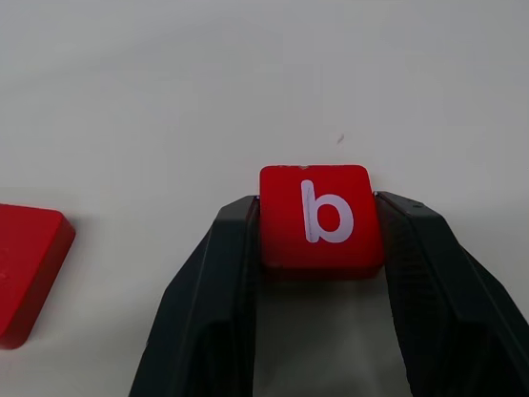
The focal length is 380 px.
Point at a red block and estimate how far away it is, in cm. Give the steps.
Location: (23, 240)
Endpoints: (26, 207), (26, 339)
Span in the image = 339 - 207 = 132 px
Physical span ≈ 3.2 cm
Distance from the camera = focal length * physical span / span in the image = 380 * 3.2 / 132 = 9.2 cm
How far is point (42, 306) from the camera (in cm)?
9.2
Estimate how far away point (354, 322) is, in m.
0.10
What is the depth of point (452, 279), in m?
0.06
